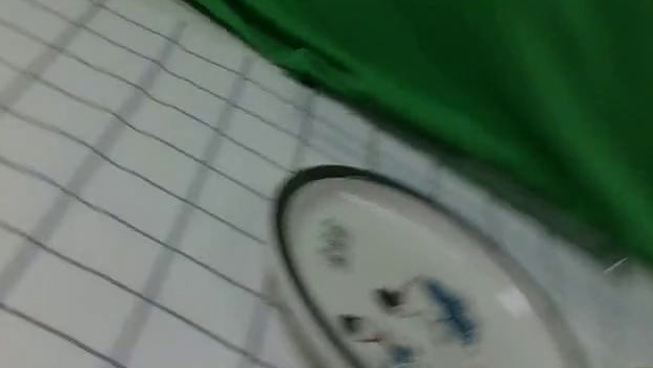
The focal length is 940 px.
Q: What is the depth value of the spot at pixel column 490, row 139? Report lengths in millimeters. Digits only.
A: 660
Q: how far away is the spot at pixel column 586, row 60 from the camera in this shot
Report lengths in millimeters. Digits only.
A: 658
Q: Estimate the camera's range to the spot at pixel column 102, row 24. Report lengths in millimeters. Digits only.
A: 542
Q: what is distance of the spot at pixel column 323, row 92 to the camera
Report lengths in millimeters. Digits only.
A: 612
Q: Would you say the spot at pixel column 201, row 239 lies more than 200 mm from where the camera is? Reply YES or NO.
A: YES
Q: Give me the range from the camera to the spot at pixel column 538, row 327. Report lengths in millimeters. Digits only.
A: 484
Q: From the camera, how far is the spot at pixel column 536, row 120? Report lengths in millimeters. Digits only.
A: 668
